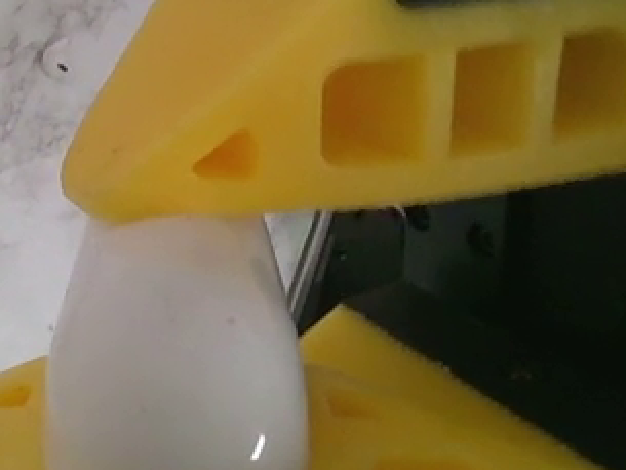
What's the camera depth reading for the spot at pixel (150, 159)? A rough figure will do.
7 centimeters.

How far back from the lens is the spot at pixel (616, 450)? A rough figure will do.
12 centimeters.

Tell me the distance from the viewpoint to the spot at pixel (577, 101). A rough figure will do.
8 centimeters.

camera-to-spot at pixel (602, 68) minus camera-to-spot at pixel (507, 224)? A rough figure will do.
-6 centimeters.

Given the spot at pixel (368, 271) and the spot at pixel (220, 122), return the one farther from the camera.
The spot at pixel (368, 271).

